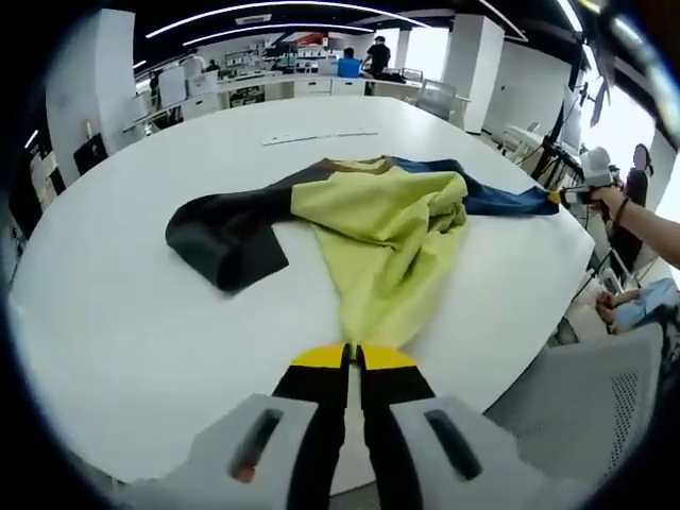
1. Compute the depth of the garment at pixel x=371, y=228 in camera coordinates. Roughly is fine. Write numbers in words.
Twenty-five centimetres
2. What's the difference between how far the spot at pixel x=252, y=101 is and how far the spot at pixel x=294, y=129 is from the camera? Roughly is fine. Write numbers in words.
Two hundred ninety-five centimetres
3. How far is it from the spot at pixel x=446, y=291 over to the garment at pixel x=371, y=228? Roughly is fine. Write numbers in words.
Eleven centimetres
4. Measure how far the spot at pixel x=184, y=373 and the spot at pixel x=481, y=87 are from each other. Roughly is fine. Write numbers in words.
Four hundred ninety-seven centimetres
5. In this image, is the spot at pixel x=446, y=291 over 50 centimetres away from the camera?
No
